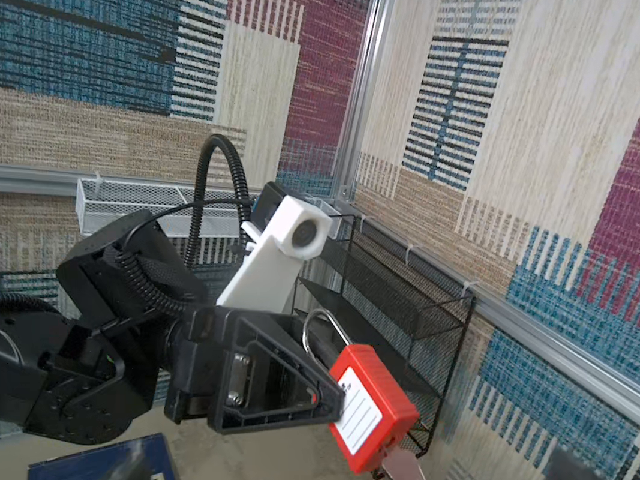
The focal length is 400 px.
**what's the real distance pixel [577, 88] to pixel [622, 114]
Use cm.**
6.6 cm

**How far back from pixel [109, 116] is pixel [317, 44] along the optical axis, in cm?**
13.1 cm

**camera to pixel [622, 114] distance pls
Use cm.**
45.8 cm

**What is the depth value of pixel [99, 203], in cm?**
62.2 cm

**I need to know which is nearer the camera, pixel [397, 330] or pixel [577, 88].**
pixel [577, 88]

